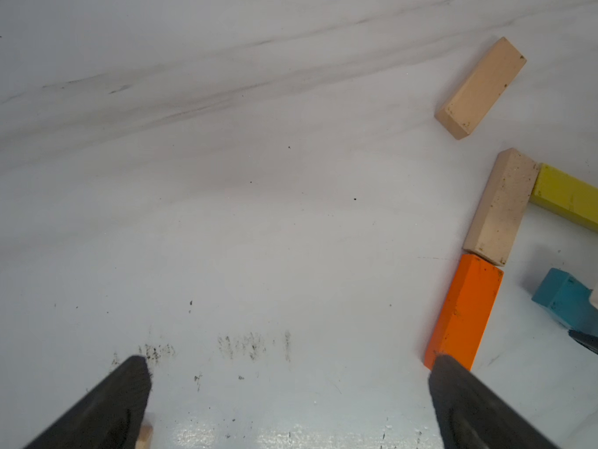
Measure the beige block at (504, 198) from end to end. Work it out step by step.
Actual span ≈ 8.8 cm
Edges: (483, 257), (522, 154)
Apparent span = sqrt((522 - 483)^2 + (257 - 154)^2) = 110 px
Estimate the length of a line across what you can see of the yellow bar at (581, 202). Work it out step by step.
Actual span ≈ 3.2 cm
Edges: (573, 221), (590, 185)
Apparent span = sqrt((590 - 573)^2 + (221 - 185)^2) = 40 px
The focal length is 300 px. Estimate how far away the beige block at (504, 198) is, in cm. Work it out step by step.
Depth = focal length * actual span / apparent span = 300 * 8.8 / 110 = 24.0 cm
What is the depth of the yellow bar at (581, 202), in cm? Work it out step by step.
Depth = focal length * actual span / apparent span = 300 * 3.2 / 40 = 24.0 cm
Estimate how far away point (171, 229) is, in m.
0.22
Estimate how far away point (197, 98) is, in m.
0.23
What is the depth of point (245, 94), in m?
0.23
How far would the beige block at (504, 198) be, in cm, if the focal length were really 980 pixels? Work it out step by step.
Depth = focal length * actual span / apparent span = 980 * 8.8 / 110 = 78.4 cm
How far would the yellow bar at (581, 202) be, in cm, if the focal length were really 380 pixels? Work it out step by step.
Depth = focal length * actual span / apparent span = 380 * 3.2 / 40 = 30.4 cm
